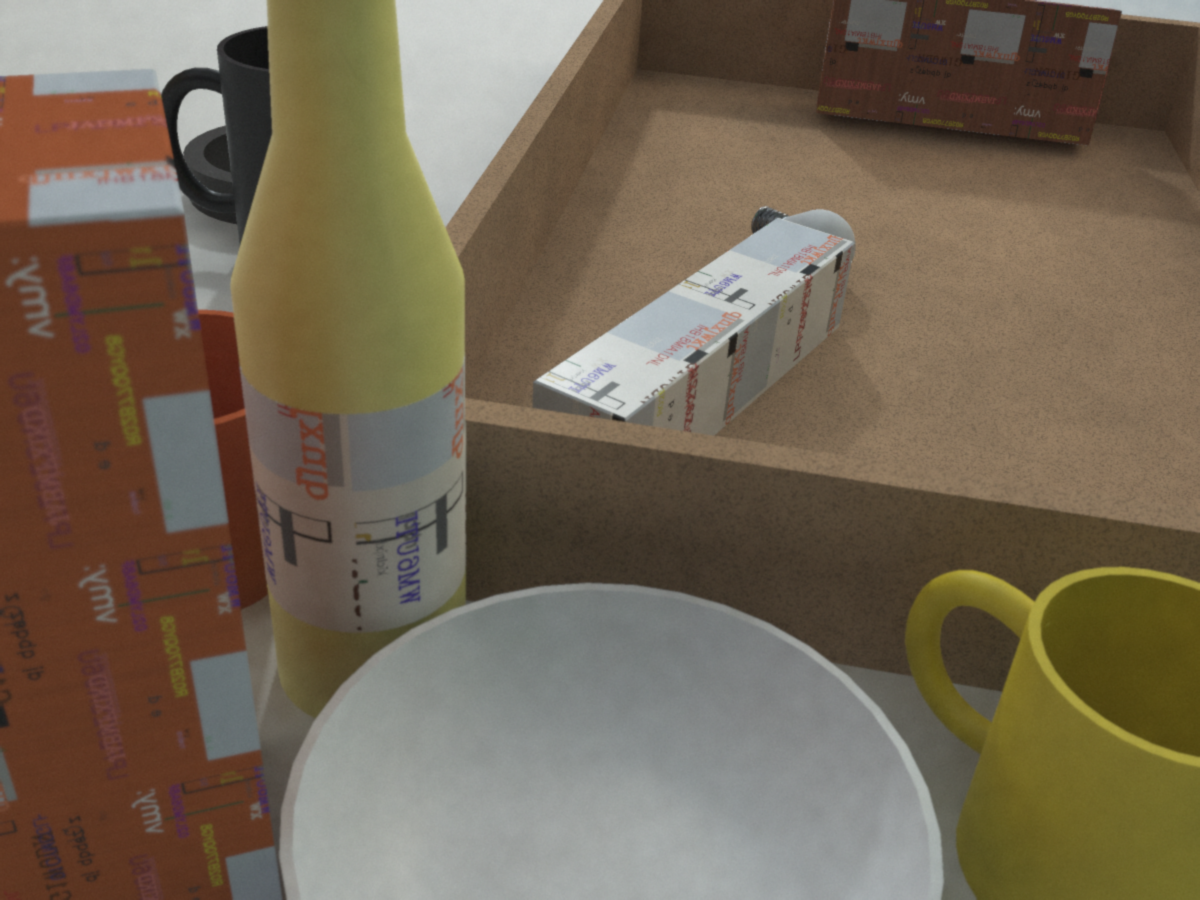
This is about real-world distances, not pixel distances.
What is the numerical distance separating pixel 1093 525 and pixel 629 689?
146 mm

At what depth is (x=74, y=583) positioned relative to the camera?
232 mm

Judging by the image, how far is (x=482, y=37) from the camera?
0.96 m

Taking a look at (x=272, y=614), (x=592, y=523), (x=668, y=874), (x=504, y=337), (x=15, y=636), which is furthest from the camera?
(x=504, y=337)

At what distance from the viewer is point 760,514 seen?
1.260ft

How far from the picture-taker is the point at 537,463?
15.31 inches

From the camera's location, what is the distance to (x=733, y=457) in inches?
14.82

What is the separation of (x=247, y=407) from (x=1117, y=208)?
0.60 metres

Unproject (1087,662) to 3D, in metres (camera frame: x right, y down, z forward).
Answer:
(0.138, 0.060, 0.349)

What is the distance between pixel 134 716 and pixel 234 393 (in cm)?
18.9

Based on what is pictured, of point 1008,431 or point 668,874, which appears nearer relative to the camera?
point 668,874

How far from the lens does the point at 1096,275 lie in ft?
2.18

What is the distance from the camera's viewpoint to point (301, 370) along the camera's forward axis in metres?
0.30

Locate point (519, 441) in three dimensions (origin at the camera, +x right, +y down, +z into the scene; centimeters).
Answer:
(-2.5, -0.3, 38.5)

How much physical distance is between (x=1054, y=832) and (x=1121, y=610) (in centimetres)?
6.7

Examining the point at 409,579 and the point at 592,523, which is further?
the point at 592,523

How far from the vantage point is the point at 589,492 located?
39.2 centimetres
